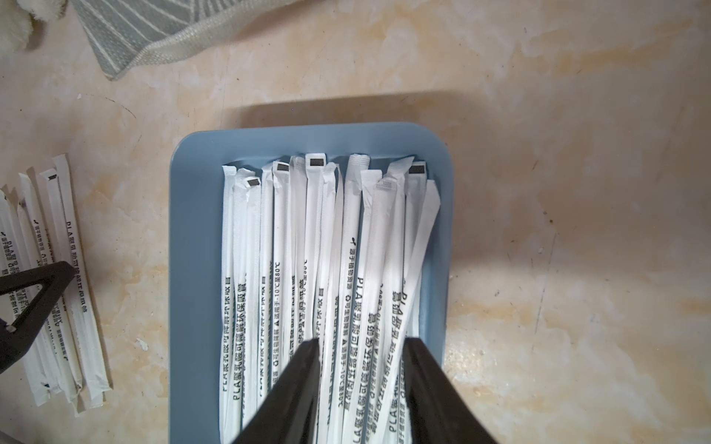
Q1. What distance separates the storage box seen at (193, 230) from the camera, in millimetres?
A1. 194 millimetres

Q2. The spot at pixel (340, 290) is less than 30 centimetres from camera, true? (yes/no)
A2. Yes

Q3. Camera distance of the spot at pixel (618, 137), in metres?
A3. 0.142 metres

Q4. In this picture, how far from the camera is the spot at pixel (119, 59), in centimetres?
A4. 13.6 centimetres

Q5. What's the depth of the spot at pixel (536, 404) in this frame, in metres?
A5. 0.154 metres

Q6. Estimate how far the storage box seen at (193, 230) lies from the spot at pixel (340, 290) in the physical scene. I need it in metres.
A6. 0.124 metres

